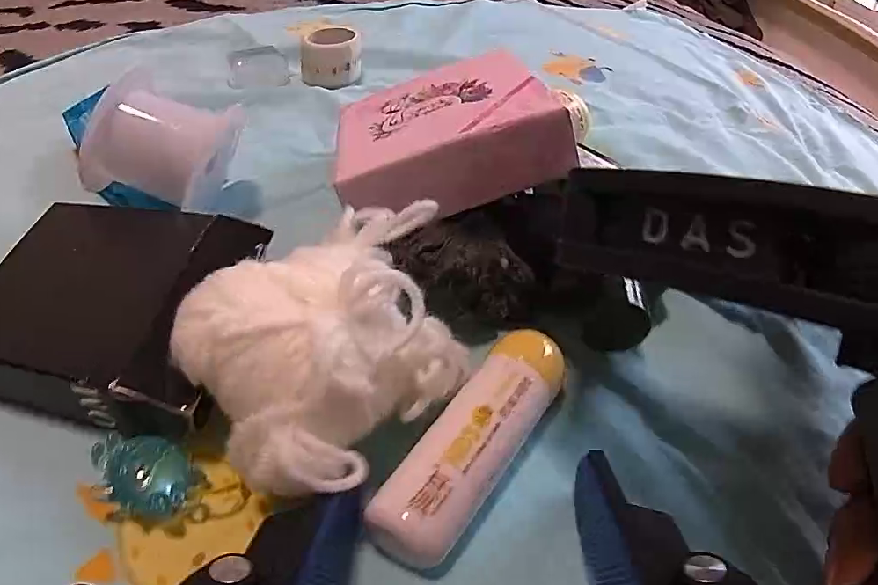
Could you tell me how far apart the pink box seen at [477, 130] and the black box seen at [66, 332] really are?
About 13cm
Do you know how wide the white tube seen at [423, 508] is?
About 2cm
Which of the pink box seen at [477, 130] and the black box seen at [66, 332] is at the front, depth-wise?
The black box
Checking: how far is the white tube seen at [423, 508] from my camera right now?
About 10cm
